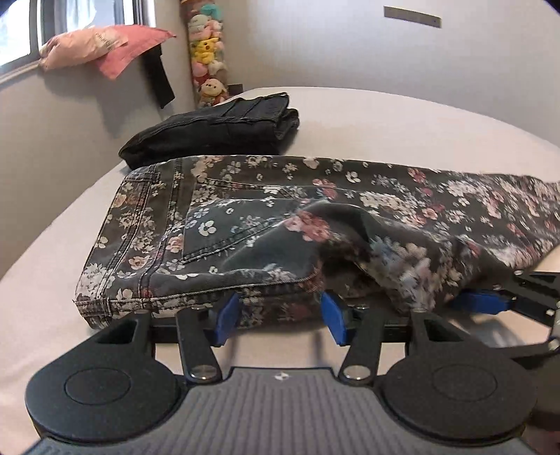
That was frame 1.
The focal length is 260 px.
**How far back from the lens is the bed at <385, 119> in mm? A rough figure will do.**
Around 626 millimeters.

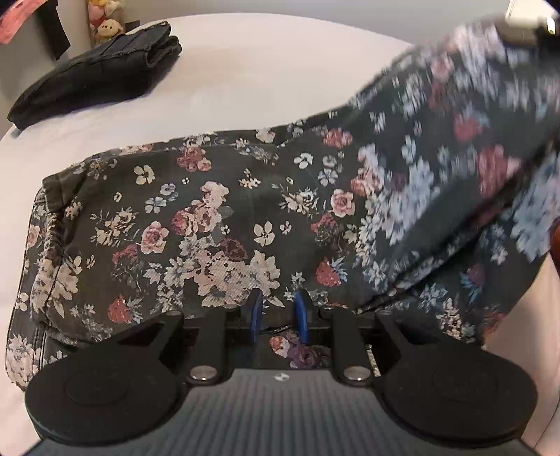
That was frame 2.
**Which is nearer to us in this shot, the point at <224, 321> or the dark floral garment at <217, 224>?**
The point at <224, 321>.

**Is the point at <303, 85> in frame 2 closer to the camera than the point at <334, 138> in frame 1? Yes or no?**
Yes.

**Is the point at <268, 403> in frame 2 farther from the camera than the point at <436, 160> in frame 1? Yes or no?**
No.

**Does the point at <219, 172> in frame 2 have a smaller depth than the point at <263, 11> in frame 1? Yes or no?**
Yes.

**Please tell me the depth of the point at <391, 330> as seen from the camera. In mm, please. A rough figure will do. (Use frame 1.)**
Around 87 millimeters.

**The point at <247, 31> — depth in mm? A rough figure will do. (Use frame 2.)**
Around 524 millimeters.

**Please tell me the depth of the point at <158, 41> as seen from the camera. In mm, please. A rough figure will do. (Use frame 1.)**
Around 1015 millimeters.

